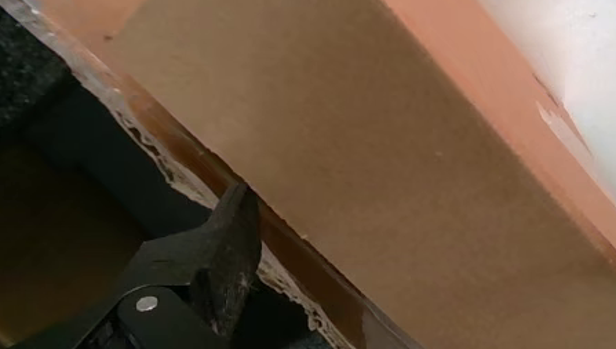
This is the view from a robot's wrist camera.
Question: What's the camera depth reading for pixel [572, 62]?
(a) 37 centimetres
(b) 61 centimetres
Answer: (a)

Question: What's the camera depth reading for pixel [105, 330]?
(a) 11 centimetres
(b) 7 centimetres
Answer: (a)

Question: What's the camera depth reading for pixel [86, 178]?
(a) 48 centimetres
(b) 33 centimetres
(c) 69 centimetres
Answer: (a)

